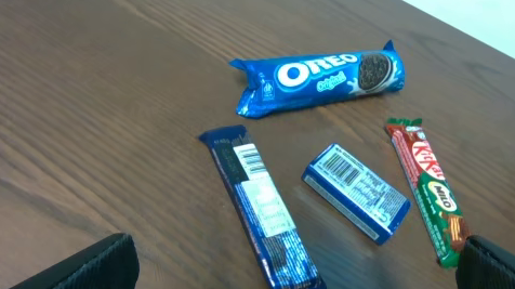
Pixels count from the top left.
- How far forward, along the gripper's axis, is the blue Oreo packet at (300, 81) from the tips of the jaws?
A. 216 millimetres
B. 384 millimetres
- A
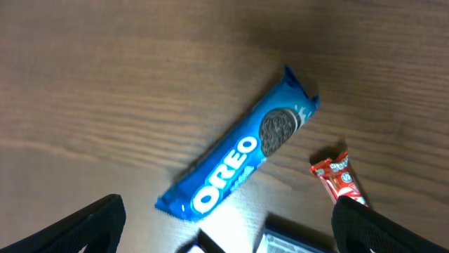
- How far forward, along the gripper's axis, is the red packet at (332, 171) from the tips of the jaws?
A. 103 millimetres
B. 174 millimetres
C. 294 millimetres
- A
